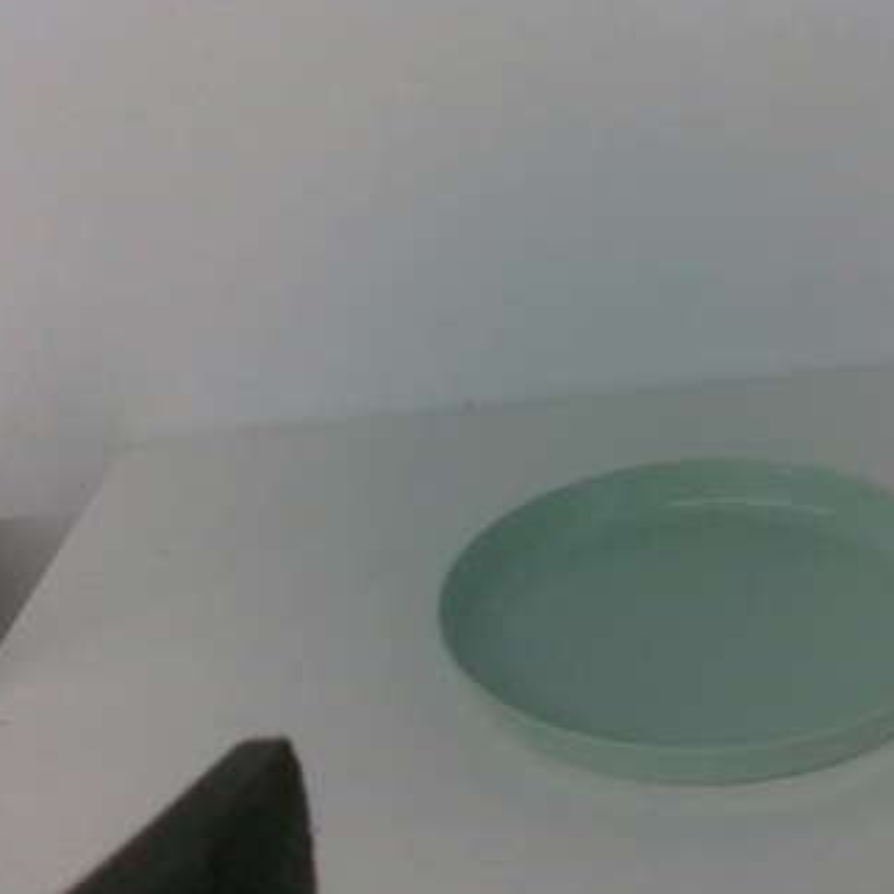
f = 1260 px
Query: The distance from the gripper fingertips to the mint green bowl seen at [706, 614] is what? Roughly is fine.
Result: 34 cm.
